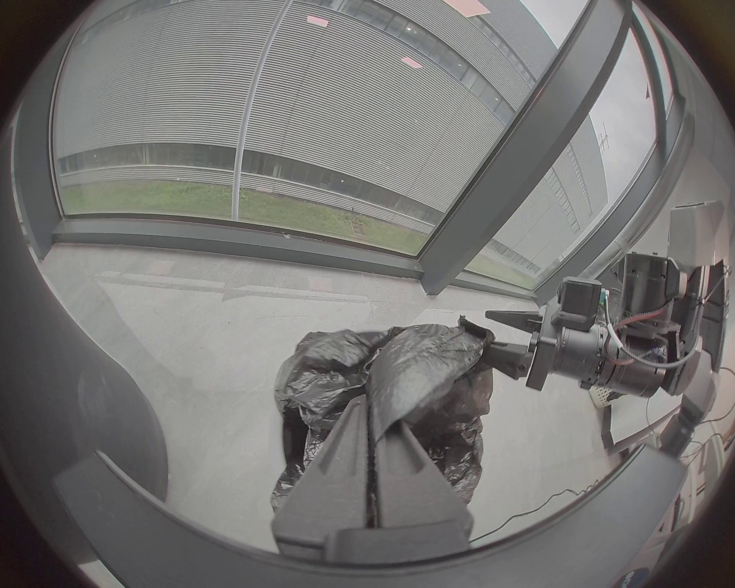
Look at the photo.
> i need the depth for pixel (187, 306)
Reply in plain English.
As far as I can tell, pixel (187, 306) is 35.1 centimetres from the camera.
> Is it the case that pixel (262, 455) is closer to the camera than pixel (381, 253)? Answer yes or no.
Yes.
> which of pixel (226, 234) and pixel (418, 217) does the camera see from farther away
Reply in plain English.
Between pixel (226, 234) and pixel (418, 217), the object deeper in the scene is pixel (418, 217).
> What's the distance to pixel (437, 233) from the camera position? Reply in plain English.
In this image, the depth of pixel (437, 233) is roughly 71.2 centimetres.
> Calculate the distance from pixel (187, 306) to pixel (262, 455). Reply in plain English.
Measured in 3D, the distance from pixel (187, 306) to pixel (262, 455) is 34.6 centimetres.
